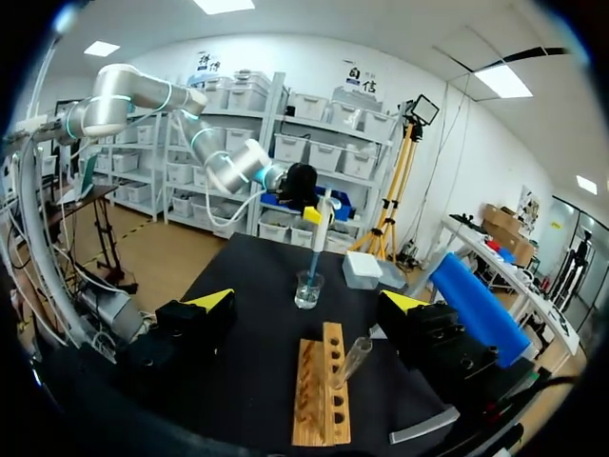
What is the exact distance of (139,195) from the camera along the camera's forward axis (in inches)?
80.44

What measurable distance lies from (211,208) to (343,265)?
1.729 m

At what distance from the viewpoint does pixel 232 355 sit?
1.022 ft

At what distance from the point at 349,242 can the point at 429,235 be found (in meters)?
1.430

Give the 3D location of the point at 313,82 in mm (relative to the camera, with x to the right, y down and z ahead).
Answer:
(57, -1620, 1911)

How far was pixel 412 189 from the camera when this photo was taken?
90.95 inches

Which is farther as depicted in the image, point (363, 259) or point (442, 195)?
point (442, 195)

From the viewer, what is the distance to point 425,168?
2202 millimetres

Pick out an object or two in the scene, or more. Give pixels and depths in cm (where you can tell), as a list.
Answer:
- beaker (308, 288)
- tube (353, 360): 19.0 cm

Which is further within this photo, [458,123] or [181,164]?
[458,123]

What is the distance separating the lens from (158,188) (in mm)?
2100

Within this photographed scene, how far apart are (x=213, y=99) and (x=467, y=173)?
11.038 ft

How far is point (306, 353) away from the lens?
0.327m

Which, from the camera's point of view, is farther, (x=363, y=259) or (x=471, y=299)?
(x=363, y=259)

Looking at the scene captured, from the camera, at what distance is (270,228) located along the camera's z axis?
1.962 meters

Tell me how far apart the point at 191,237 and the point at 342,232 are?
1757 millimetres

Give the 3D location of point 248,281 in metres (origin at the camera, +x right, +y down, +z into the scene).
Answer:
(-0.170, 0.166, 0.537)

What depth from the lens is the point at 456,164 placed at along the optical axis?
84.98 inches
